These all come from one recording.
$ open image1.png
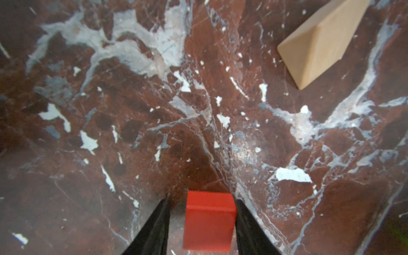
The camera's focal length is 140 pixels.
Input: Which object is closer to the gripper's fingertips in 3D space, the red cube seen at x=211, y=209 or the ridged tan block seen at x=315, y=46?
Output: red cube
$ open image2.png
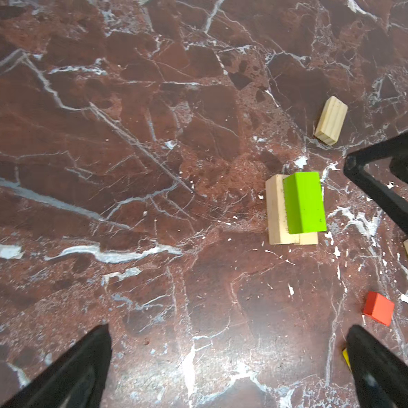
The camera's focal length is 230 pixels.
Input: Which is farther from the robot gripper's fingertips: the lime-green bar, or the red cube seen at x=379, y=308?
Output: red cube
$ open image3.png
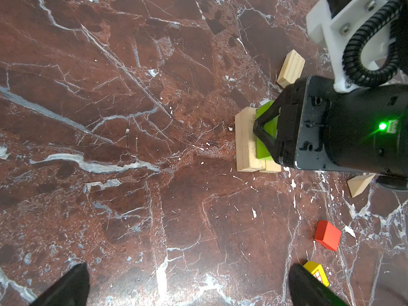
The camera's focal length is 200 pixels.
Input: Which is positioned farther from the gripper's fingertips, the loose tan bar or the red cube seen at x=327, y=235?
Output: loose tan bar
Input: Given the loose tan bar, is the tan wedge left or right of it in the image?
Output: right
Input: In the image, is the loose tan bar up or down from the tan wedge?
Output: up
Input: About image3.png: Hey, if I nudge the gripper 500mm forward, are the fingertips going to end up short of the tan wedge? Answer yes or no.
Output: No.
